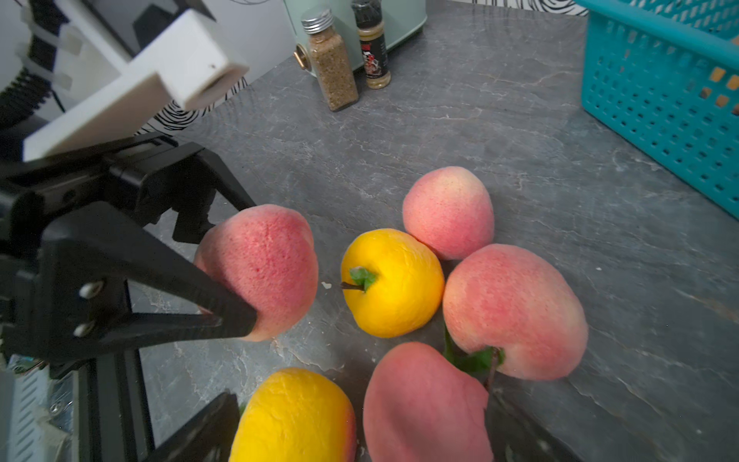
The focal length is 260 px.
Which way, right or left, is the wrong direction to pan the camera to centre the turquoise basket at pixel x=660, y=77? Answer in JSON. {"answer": "left"}
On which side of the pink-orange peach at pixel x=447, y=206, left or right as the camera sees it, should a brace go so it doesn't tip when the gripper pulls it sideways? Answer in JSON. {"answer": "left"}
